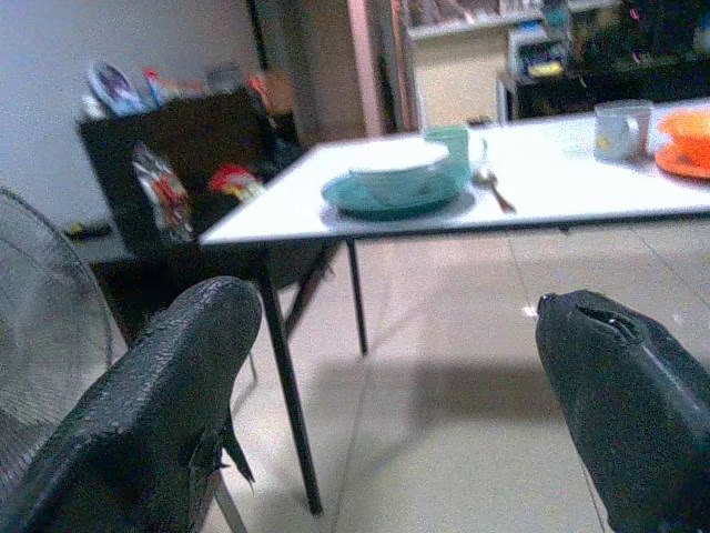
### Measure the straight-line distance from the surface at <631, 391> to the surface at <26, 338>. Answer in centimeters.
58.0 cm

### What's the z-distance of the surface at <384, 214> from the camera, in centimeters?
60.0 cm

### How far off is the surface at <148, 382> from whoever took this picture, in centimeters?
6.2 cm

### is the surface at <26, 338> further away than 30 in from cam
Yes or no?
no

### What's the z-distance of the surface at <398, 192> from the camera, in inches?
24.0 in

